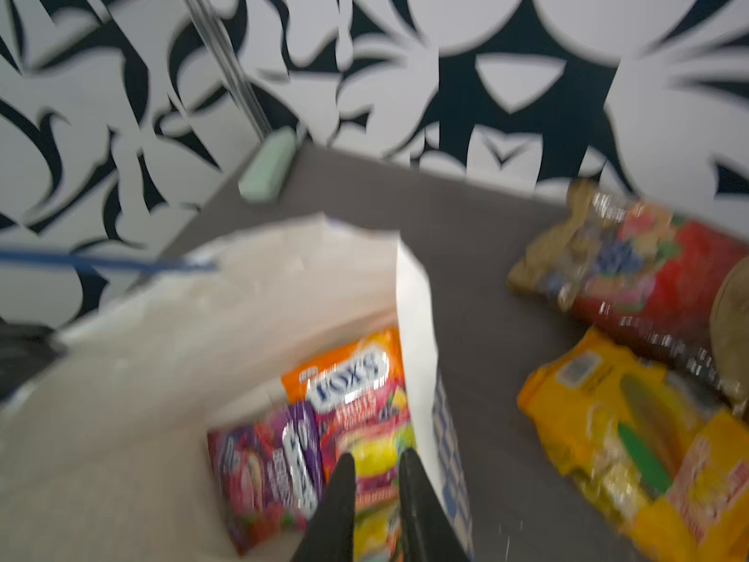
> From the wrist camera's view, if the gripper slides right, is it moving away from or toward the red-gold packet at column 654, row 277?
toward
> If the yellow-orange packet at column 654, row 452 were pushed directly away from the centre of the photo, which way would it move in the image, left or right?
right
> Which way must the camera pan, left or right, for the yellow-orange packet at column 654, row 452 to arrive at the middle of the frame?
right
